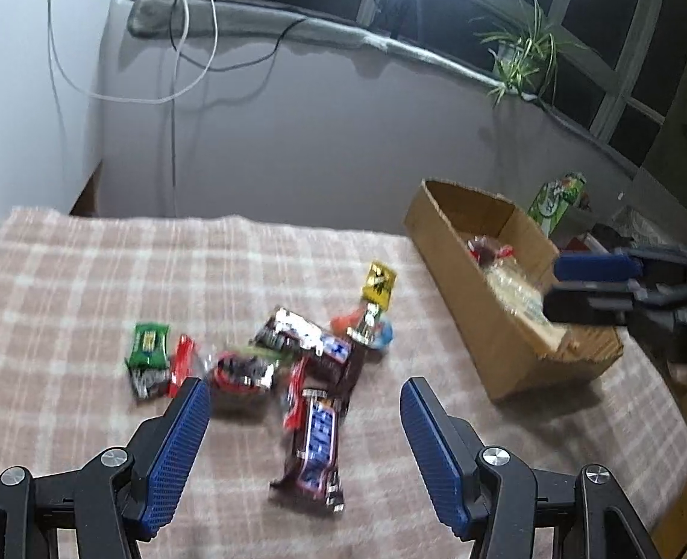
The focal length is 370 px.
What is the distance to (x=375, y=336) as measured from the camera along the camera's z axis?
0.264 metres

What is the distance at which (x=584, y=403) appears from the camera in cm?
30.1

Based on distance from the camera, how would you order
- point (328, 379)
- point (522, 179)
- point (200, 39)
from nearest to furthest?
point (328, 379) < point (200, 39) < point (522, 179)

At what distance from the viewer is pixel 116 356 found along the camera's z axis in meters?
0.200

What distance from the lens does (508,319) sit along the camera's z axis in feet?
0.841

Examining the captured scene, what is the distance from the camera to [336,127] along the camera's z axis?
0.693m

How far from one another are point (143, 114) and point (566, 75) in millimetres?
1956

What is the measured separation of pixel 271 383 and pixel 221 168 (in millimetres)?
598

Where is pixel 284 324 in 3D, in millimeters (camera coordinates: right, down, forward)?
(-39, 30, 243)

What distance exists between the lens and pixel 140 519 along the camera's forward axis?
5.5cm

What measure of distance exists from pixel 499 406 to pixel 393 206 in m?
0.646

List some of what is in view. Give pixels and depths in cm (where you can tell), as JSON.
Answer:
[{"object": "red clear packet", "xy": [243, 372]}, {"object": "cardboard box", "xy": [493, 351], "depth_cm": 27.5}, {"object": "green packet", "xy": [149, 344], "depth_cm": 20.6}, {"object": "green carton", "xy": [557, 194], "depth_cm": 88.4}, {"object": "plant", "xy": [522, 49], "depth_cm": 63.7}, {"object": "yellow candy", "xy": [380, 282], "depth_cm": 32.7}]

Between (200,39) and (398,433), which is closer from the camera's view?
(398,433)

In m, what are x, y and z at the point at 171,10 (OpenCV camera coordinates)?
(-0.270, -0.452, 0.446)

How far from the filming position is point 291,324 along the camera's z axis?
0.245 meters

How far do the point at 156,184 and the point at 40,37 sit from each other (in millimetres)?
443

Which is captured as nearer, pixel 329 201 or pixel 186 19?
pixel 186 19

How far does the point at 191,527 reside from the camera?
14.4 cm
